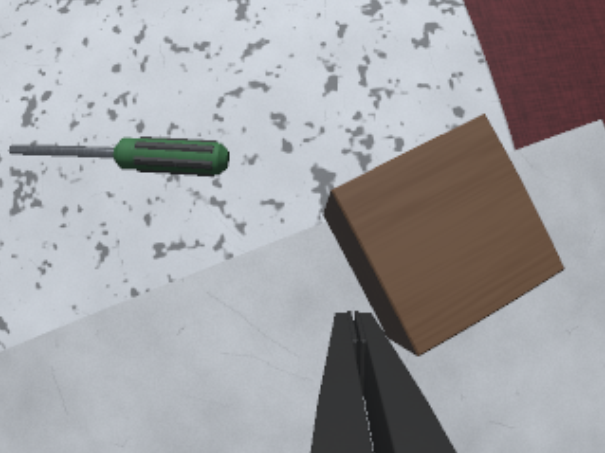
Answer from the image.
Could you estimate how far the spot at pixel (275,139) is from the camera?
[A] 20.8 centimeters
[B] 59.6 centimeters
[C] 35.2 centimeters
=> [A]
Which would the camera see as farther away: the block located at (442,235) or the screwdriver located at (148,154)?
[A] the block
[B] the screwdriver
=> [B]
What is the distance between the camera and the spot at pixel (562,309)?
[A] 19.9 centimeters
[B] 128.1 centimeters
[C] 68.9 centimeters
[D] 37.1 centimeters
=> [A]
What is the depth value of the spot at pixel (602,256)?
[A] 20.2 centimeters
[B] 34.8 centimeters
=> [A]
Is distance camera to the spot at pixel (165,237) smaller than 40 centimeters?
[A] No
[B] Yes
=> [B]
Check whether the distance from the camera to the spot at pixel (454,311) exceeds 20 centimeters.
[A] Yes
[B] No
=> [B]
